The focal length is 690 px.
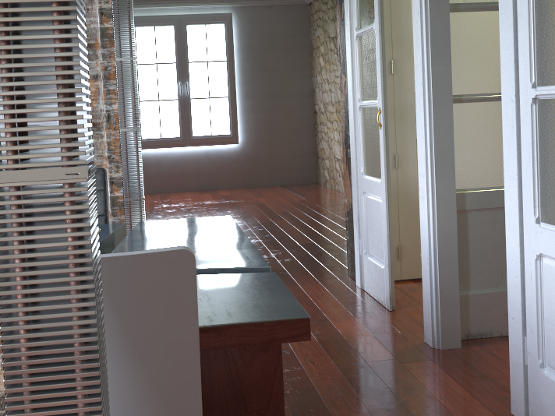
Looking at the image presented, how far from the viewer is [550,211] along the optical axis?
2304mm

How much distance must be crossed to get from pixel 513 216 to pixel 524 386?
1.96ft

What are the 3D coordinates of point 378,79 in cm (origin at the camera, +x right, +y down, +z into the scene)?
(56, -71, 381)

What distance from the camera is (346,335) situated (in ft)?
11.8

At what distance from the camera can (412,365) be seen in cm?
315

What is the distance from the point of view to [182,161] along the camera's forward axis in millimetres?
10445

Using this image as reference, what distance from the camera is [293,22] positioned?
10475 mm

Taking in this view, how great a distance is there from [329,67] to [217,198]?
94.8 inches

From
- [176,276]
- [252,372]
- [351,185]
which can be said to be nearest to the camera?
[176,276]

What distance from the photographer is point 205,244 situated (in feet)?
8.62

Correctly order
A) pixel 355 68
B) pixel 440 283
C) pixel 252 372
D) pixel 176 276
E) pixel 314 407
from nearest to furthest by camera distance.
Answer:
pixel 176 276, pixel 252 372, pixel 314 407, pixel 440 283, pixel 355 68

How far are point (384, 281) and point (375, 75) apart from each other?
3.84ft

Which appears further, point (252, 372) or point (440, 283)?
point (440, 283)

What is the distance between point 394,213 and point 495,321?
1.22 metres

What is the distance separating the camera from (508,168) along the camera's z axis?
2489 millimetres

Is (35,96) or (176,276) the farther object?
(176,276)

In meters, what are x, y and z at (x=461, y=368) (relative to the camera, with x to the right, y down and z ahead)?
(0.79, 0.69, 3.10)

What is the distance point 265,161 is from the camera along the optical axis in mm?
10677

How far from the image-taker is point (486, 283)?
3455mm

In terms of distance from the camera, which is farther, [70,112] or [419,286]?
[419,286]

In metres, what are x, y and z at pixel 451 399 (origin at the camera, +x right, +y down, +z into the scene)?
(0.67, 0.74, 2.79)

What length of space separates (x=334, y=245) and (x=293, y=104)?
5.12 m

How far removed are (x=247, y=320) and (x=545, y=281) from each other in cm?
120
